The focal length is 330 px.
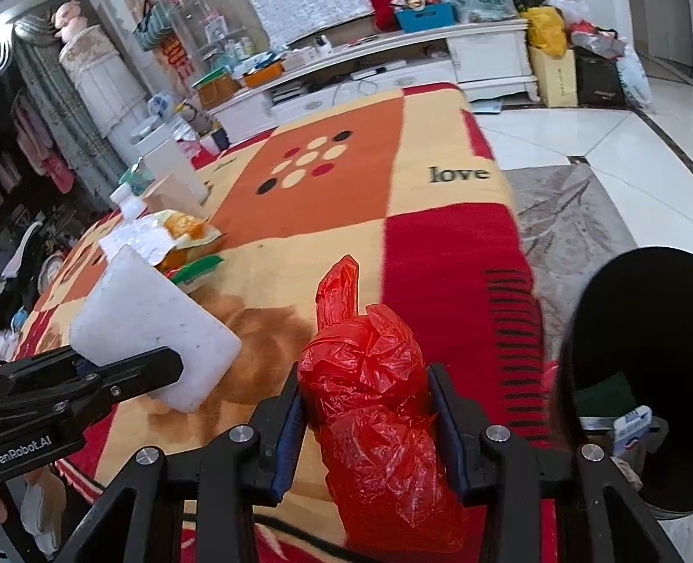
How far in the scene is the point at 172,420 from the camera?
8.41 inches

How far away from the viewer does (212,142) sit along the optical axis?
76.95 inches

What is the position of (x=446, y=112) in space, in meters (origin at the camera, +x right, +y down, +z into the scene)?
(0.133, -0.231, 0.385)

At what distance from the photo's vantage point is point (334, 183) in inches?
13.67

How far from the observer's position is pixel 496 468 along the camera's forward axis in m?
0.06

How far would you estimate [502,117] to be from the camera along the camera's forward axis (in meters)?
1.34

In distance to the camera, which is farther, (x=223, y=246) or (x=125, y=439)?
(x=223, y=246)

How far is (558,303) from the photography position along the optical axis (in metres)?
0.66

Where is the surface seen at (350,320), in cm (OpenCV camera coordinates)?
(0.2, 1.4, 11.2)

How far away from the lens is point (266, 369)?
0.21 meters

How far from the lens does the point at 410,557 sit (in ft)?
0.35

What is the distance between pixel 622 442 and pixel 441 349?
23.4 cm

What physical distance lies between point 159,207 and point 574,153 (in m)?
1.36

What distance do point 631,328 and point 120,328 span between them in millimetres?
374

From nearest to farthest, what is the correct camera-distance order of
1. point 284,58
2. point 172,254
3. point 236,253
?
point 172,254, point 236,253, point 284,58

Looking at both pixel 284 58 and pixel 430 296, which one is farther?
pixel 284 58

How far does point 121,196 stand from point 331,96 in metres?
1.51

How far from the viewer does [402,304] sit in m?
0.21

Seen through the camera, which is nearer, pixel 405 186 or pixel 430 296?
pixel 430 296

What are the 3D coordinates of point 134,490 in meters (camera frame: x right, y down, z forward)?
(-0.051, 0.049, 0.053)

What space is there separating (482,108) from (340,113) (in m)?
1.28

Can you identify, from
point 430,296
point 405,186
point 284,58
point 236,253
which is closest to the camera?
point 430,296

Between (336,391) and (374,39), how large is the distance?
189.8 cm
